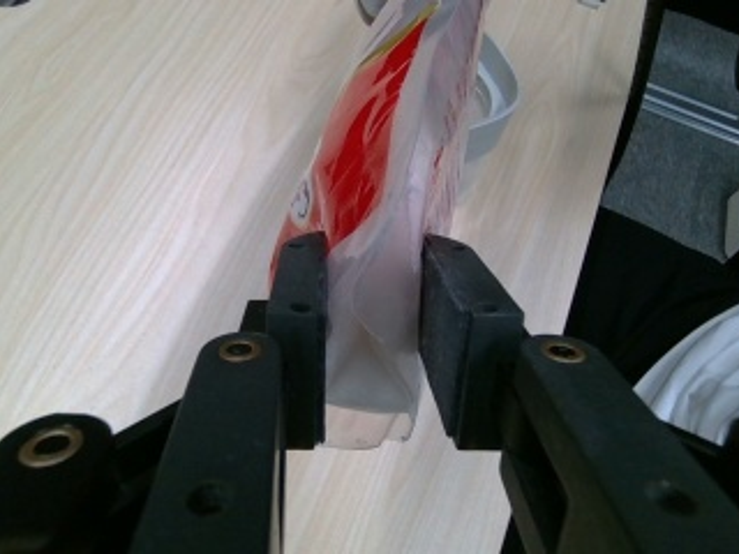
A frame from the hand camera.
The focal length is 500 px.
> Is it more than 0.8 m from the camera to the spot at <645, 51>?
No
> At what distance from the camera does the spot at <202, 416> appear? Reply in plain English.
0.062 m.
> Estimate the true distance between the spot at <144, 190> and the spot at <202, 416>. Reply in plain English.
Approximately 0.330 m.
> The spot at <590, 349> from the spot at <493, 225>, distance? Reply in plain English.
About 0.299 m apart.
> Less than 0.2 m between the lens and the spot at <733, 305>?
No
